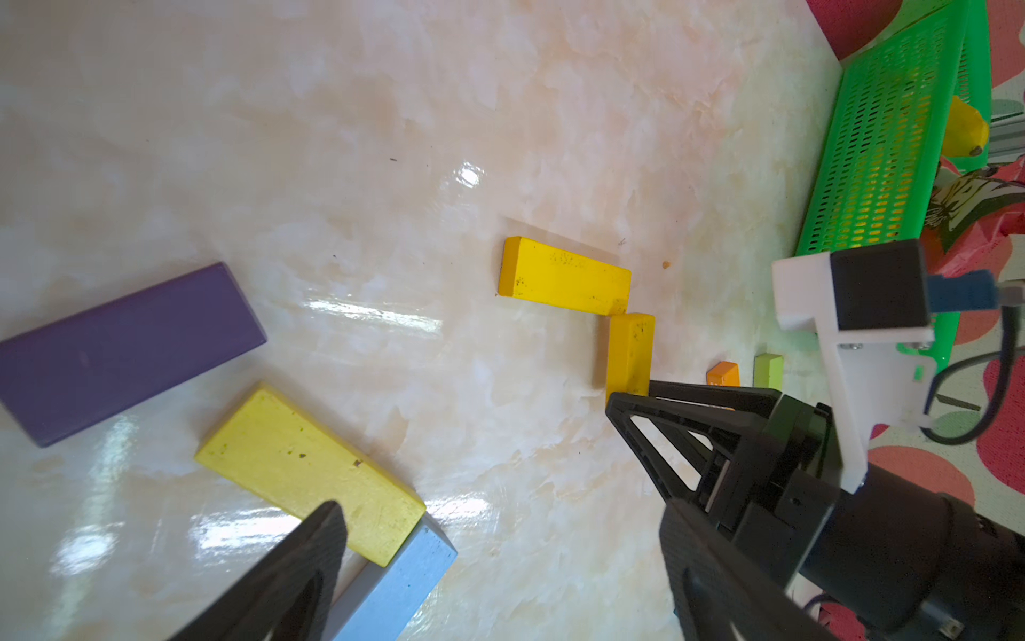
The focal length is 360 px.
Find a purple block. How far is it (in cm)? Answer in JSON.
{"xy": [87, 366], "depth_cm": 10.5}
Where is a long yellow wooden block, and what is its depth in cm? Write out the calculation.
Location: (631, 328)
Edge pixels: (608, 356), (651, 359)
Apparent size = sqrt((651 - 608)**2 + (359 - 356)**2) = 43 px
Real size ~ 2.8 cm
Depth = focal length * real size / apparent size = 360 * 2.8 / 43 = 23.4 cm
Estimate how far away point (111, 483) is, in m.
0.119
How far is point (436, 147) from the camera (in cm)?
17.0
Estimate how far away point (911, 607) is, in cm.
12.9
